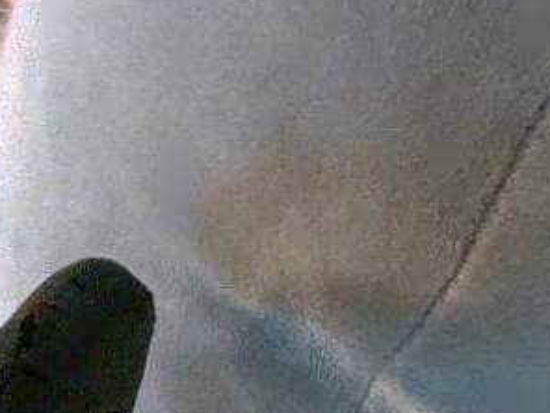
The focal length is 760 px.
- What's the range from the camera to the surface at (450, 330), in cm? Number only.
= 10.6
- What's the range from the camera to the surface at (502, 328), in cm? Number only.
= 10.7
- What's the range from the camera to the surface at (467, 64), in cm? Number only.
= 9.6
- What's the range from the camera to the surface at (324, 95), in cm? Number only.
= 10.9
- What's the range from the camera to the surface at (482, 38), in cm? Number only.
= 9.5
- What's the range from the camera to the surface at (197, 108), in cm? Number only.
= 12.9
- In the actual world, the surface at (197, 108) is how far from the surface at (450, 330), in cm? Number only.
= 5.6
